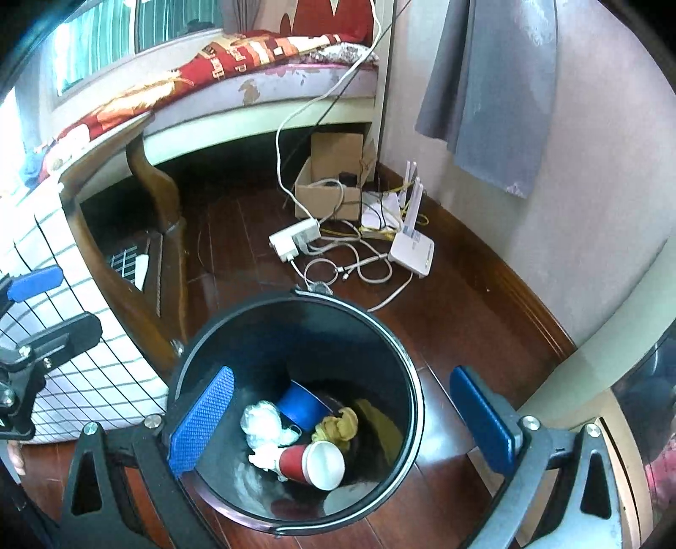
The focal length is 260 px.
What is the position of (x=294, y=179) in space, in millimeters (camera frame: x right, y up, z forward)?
(-183, 444, 945)

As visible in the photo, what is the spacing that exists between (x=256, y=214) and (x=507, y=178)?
0.73 meters

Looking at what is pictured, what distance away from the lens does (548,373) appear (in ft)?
1.49

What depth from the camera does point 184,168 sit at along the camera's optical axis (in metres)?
0.71

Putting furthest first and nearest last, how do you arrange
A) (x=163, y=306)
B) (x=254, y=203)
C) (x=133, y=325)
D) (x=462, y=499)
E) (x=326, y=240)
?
(x=254, y=203)
(x=326, y=240)
(x=163, y=306)
(x=462, y=499)
(x=133, y=325)

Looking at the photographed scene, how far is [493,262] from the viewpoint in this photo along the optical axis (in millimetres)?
607

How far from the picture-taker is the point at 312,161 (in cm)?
86.5

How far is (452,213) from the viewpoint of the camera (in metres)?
0.70

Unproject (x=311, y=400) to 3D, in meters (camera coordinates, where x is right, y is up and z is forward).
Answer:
(-0.044, -0.163, 0.364)

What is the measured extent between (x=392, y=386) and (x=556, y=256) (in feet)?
1.62

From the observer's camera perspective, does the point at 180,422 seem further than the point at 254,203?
No

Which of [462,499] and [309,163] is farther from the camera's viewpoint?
[309,163]

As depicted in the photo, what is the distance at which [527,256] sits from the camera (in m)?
0.51

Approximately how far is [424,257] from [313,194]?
359 mm

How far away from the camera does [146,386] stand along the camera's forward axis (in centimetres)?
25.6

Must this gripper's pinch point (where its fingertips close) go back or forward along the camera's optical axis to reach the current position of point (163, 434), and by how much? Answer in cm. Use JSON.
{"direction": "back", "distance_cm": 7.3}

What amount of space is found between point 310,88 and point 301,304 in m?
0.71

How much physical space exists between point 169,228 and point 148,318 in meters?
0.44

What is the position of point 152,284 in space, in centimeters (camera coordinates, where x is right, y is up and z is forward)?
(-43.5, 1.8, 48.4)

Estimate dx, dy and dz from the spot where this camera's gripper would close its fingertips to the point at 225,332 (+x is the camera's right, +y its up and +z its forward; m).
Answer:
(-0.127, -0.008, 0.133)

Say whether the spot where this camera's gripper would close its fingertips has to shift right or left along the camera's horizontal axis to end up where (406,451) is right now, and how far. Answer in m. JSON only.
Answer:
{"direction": "right", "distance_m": 0.052}

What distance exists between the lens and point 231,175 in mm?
909

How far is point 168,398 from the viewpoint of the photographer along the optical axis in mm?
192

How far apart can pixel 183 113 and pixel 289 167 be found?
0.52 m

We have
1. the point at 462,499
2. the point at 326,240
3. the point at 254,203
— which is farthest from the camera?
the point at 254,203

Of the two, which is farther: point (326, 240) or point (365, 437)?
point (326, 240)

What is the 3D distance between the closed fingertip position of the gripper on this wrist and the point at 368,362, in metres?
0.18
